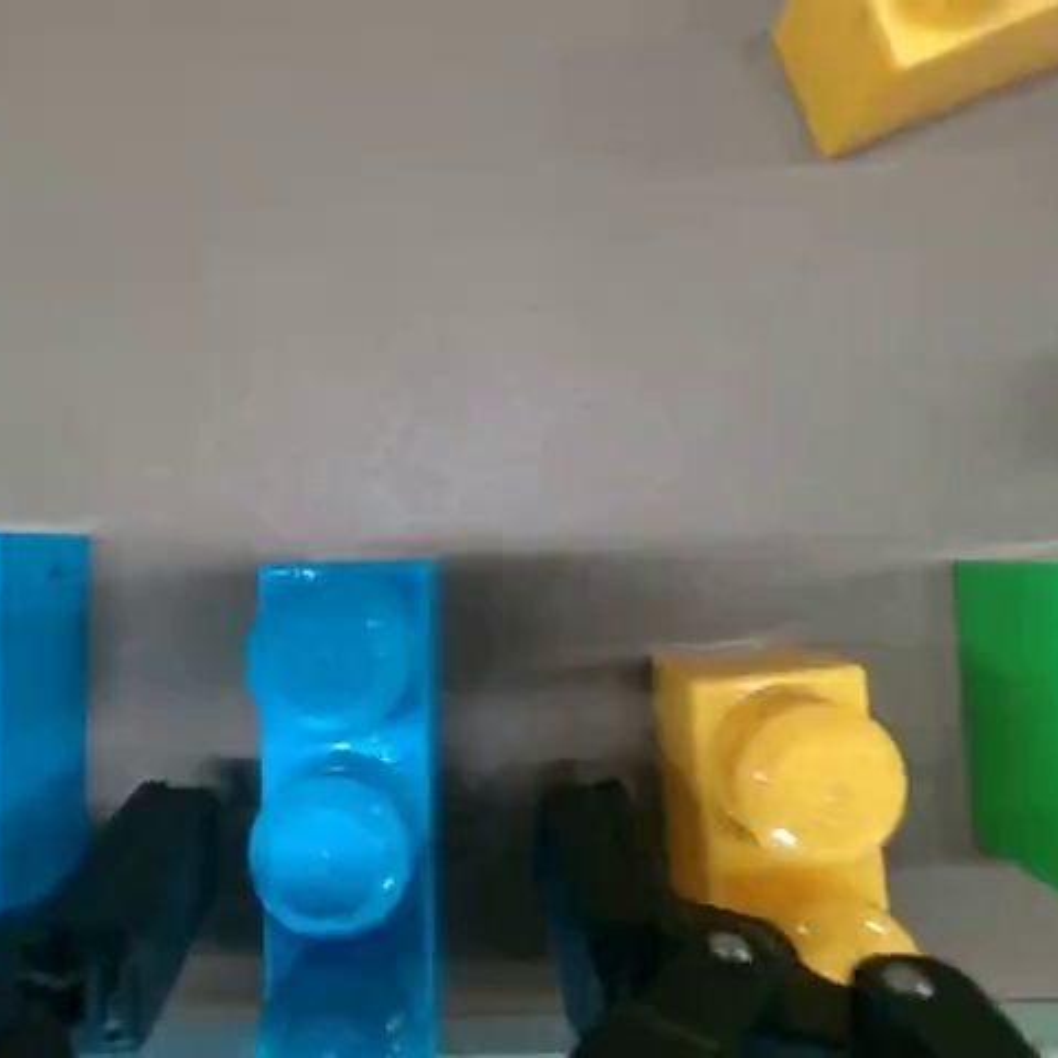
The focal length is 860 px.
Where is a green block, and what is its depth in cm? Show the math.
Position in the image: (1050, 730)
Edges: (1045, 563), (1045, 882)
Apparent size = 882 - 563 = 319 px
Real size ~ 6.2 cm
Distance = focal length * real size / apparent size = 860 * 6.2 / 319 = 16.7 cm
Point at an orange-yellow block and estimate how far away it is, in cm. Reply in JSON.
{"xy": [783, 779], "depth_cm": 13.4}
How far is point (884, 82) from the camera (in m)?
0.156
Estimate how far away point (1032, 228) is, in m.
0.184
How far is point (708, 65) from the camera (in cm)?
18.8
